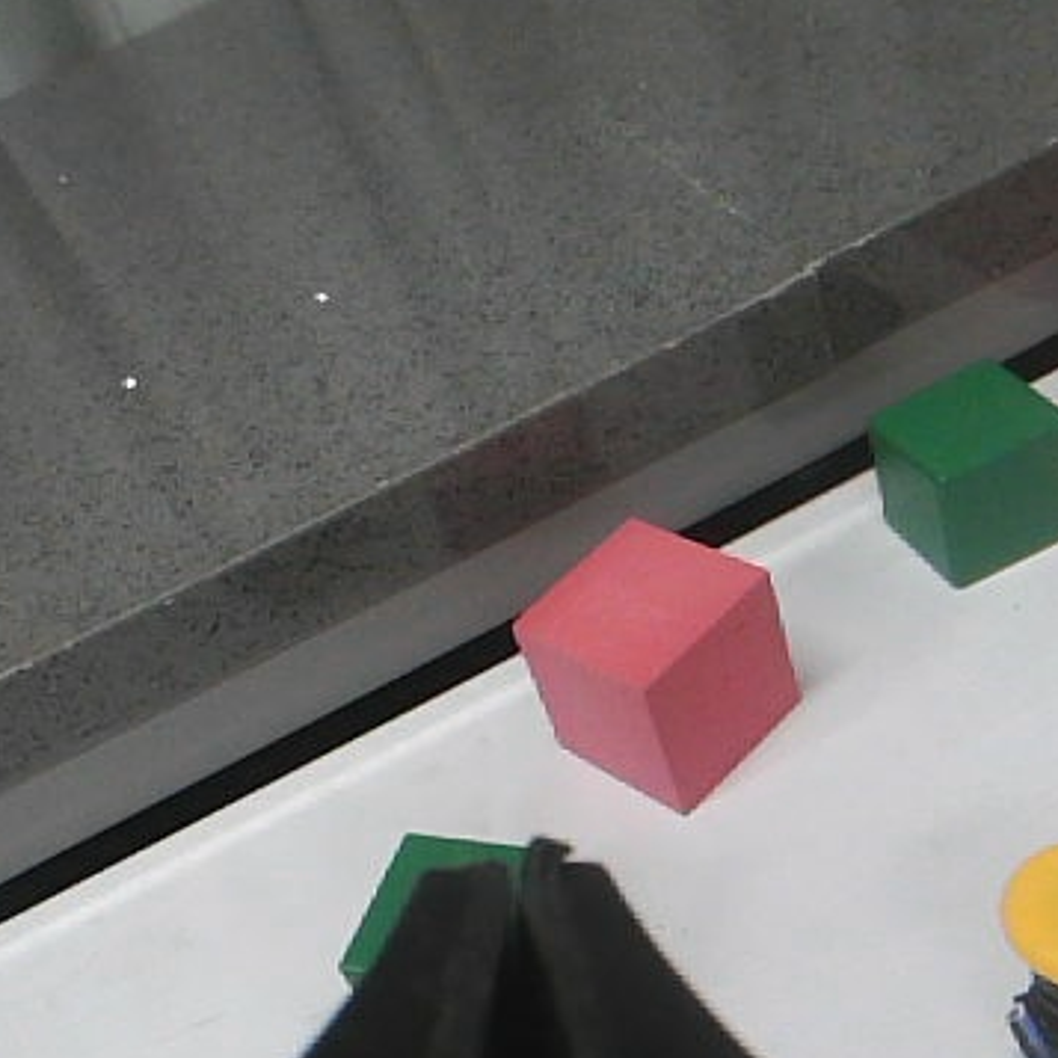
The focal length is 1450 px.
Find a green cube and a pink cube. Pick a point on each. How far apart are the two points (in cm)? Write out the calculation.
Green cube: pixel (976, 475), depth ≈ 47.3 cm
Pink cube: pixel (656, 647), depth ≈ 44.2 cm
Gap in the image plane ≈ 12.0 cm
Depth gap = 47.3 − 44.2 = 3.1 cm
Total distance = √(gap in the image plane² + depth gap²) = √(12.0² + 3.1²) = 12.4 cm
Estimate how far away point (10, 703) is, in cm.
48.0
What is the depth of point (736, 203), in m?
0.55
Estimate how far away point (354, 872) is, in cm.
49.7
